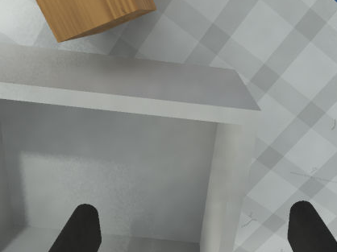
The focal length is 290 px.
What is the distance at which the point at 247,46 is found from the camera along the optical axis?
11.4 cm

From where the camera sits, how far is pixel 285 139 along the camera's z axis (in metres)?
0.128

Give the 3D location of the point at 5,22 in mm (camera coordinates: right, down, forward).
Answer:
(-64, -42, 121)

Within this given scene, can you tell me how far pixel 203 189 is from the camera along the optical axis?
0.138m

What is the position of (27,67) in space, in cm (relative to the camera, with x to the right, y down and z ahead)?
(-4.1, -1.7, 8.9)

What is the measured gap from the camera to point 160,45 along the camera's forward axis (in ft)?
0.386

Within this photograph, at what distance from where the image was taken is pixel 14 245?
0.144 meters

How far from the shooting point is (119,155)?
0.135 m

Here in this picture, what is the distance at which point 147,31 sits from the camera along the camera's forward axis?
116 millimetres

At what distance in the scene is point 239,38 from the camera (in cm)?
11.4
